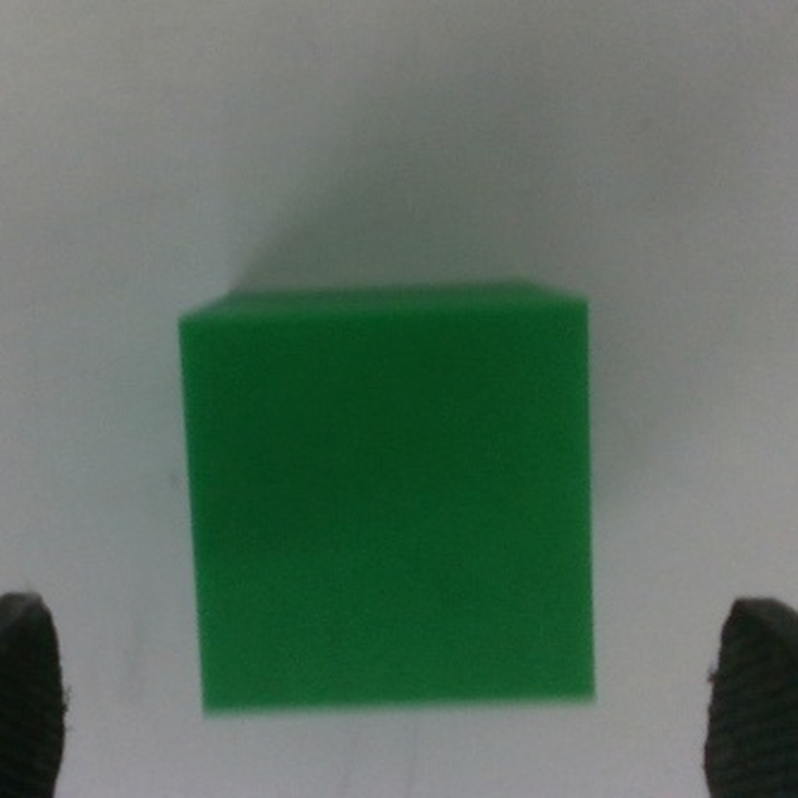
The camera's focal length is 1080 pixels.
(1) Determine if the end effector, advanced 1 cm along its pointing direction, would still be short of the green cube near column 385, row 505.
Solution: yes
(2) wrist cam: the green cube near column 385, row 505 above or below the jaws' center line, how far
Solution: up: 0.9 cm
